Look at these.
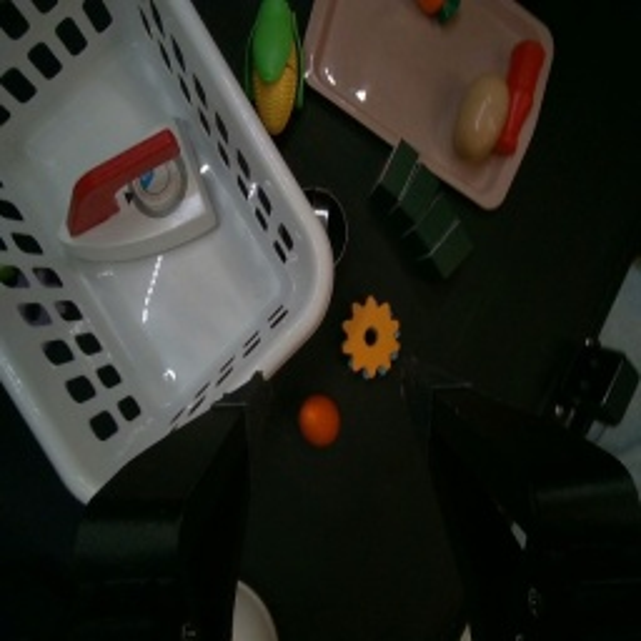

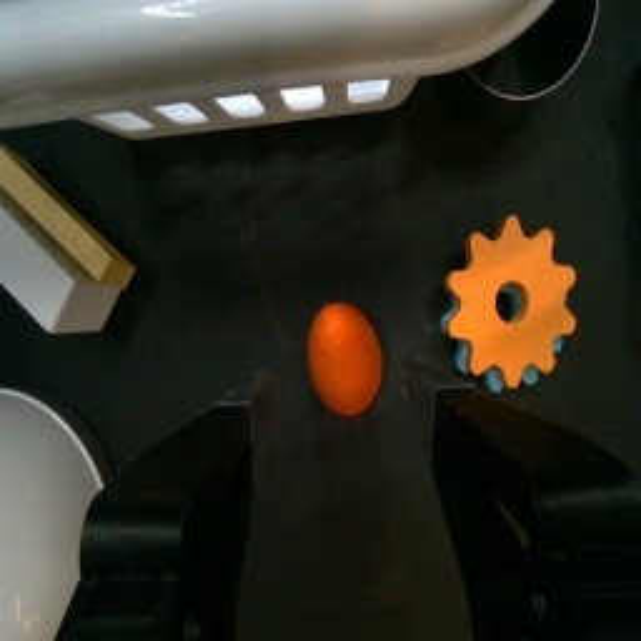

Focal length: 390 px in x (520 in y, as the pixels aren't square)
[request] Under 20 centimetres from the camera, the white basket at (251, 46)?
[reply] yes
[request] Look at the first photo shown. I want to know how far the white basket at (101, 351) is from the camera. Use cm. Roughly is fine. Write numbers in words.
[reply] thirty-one centimetres
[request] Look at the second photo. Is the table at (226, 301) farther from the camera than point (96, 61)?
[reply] yes
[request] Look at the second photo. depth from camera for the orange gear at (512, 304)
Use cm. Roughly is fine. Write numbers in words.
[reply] seventeen centimetres
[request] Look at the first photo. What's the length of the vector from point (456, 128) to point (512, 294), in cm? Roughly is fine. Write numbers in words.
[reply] twelve centimetres
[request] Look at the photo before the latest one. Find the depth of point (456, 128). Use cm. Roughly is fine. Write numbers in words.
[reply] thirty-four centimetres
